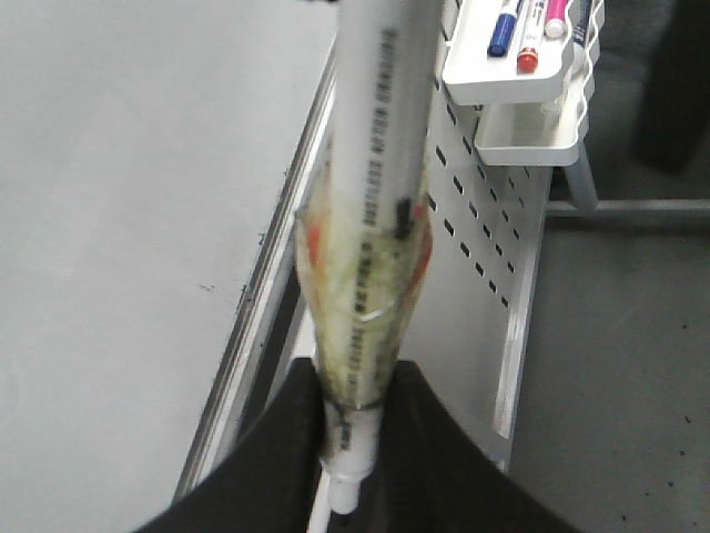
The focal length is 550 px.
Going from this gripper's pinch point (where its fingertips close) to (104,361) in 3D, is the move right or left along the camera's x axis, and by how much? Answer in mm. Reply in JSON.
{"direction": "left", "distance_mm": 83}

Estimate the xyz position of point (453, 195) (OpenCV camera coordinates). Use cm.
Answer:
(8.0, -4.0, 45.1)

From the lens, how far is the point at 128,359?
0.623 ft

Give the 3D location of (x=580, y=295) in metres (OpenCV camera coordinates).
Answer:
(0.384, 0.088, 0.938)

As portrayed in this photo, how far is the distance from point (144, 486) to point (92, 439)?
3.2cm

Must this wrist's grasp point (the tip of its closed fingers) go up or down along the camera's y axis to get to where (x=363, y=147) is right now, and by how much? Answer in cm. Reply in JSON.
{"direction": "up", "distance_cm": 4.9}

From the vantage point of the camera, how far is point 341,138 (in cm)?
8.9

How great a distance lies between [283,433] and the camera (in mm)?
83

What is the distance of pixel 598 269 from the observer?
949 mm

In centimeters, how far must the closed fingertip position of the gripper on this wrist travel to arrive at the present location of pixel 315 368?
1.6

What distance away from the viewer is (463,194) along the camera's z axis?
1.542ft

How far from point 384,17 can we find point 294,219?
17.4 centimetres

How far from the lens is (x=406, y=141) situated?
8.7cm

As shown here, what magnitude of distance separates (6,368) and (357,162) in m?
0.130

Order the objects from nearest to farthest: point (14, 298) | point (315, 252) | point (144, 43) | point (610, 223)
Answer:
point (315, 252) < point (14, 298) < point (144, 43) < point (610, 223)

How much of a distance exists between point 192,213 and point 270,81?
71 millimetres

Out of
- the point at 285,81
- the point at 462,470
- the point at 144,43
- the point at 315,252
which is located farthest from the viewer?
the point at 285,81

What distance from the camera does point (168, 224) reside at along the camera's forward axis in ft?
0.653

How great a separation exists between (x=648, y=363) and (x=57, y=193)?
0.893 metres

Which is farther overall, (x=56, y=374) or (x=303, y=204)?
(x=303, y=204)

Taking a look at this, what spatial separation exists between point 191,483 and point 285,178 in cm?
13.3

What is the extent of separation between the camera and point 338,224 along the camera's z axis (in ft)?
0.314

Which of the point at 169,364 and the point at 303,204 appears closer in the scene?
the point at 169,364

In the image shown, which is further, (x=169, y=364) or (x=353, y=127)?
(x=169, y=364)

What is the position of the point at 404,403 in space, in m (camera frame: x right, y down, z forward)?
(0.008, 0.027, 0.093)

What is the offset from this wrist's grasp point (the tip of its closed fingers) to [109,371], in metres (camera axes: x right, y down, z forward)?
(-0.082, 0.009, 0.068)

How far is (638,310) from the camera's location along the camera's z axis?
89.1 centimetres
